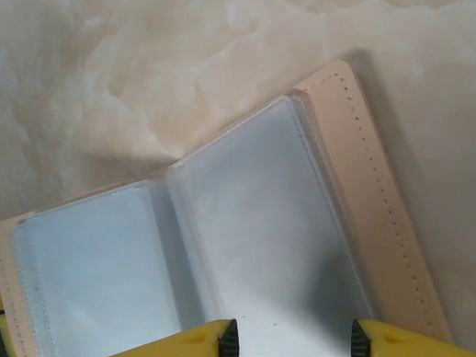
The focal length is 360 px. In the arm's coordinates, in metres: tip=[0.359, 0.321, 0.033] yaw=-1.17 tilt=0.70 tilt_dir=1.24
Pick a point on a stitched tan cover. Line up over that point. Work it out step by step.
Stitched tan cover: pixel (367, 188)
Where the gripper would land: (325, 319)
Offset right in the image ≈ 0.012 m
Offset up in the image ≈ 0.038 m
Image right, in the arm's axes = (cos(yaw), sin(yaw)) = (cos(-1.17), sin(-1.17)) = (0.390, -0.921)
Image up, in the arm's axes = (-sin(yaw), cos(yaw)) = (0.921, 0.390)
Move = offset right · image right + offset up · image up = 0.012 · (0.390, -0.921) + 0.038 · (0.921, 0.390) = (0.040, 0.004) m
Goal = tip + move = (0.359, 0.321) + (0.040, 0.004) = (0.399, 0.325) m
Length of the move = √(0.040² + 0.004²) = 0.040 m
Lined up already (within 0.02 m)? 0.040 ≥ 0.02, so no
